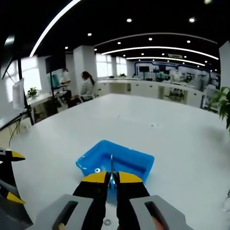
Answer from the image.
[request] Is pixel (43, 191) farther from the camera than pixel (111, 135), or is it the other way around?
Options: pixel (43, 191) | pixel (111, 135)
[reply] pixel (111, 135)
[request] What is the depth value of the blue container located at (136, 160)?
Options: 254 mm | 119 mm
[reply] 254 mm
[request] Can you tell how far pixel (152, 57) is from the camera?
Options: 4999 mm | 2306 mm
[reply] 4999 mm
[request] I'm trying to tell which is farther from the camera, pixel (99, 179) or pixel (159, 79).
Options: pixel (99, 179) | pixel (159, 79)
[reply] pixel (159, 79)
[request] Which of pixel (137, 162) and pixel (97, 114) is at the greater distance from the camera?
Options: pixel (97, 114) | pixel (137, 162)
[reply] pixel (97, 114)
